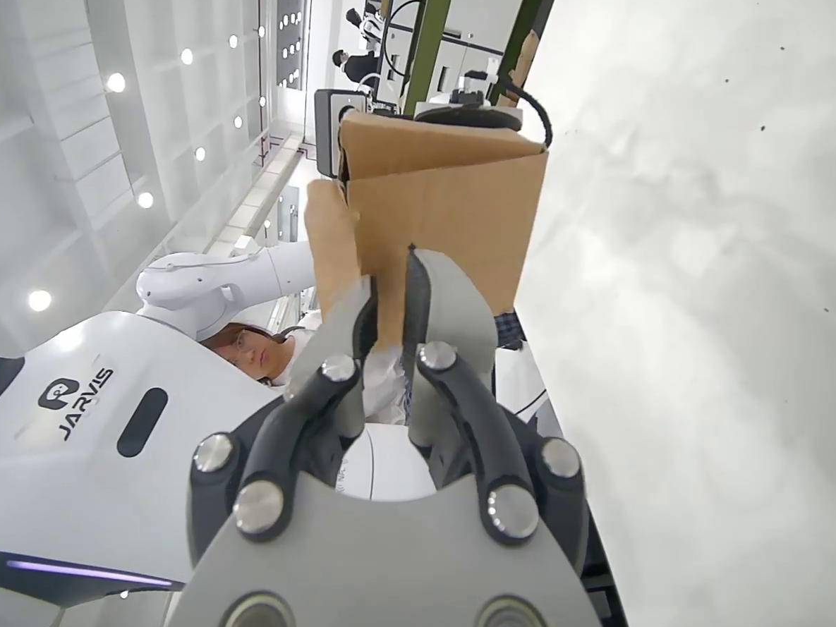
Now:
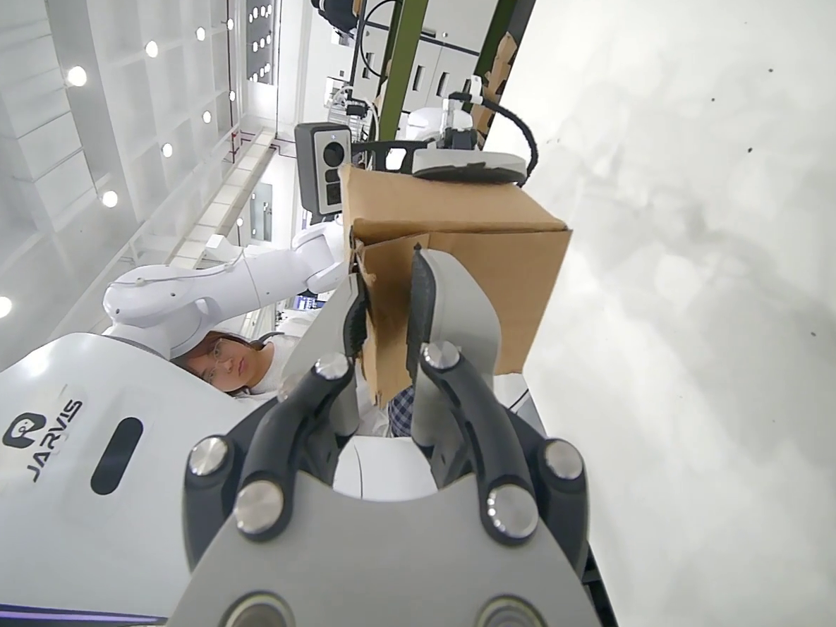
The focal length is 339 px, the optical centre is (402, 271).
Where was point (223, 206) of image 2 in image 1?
[252, 208]
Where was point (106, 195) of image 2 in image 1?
[142, 196]
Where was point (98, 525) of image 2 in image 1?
[121, 485]
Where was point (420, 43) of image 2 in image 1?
[444, 43]
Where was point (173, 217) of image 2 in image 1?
[205, 218]
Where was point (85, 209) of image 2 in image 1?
[122, 210]
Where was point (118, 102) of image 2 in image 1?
[155, 107]
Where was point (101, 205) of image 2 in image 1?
[137, 206]
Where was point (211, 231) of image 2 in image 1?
[240, 232]
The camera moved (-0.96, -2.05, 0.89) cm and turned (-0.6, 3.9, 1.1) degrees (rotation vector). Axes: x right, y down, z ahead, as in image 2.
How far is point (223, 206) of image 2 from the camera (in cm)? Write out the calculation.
In image 1: (252, 208)
Lens distortion: small
Without the rotation = (252, 208) rotated by (0.6, -3.9, -1.1) degrees = (222, 205)
Parallax in x = 222 - 223 = -1 px, too small to triangulate
Depth ≈ 573.3 cm
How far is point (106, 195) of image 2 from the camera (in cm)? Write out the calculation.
In image 1: (142, 196)
Lens distortion: too large to triangulate
Depth ≈ 381.4 cm
